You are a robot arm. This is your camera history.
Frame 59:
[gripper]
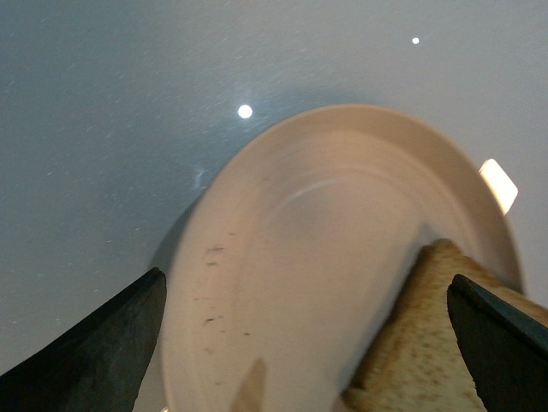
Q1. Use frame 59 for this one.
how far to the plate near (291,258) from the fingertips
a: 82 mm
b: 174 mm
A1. a

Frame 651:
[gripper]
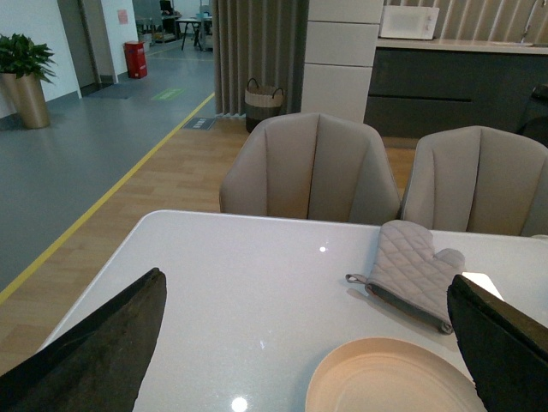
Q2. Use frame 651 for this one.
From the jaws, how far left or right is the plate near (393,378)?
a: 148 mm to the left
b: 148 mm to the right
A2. b

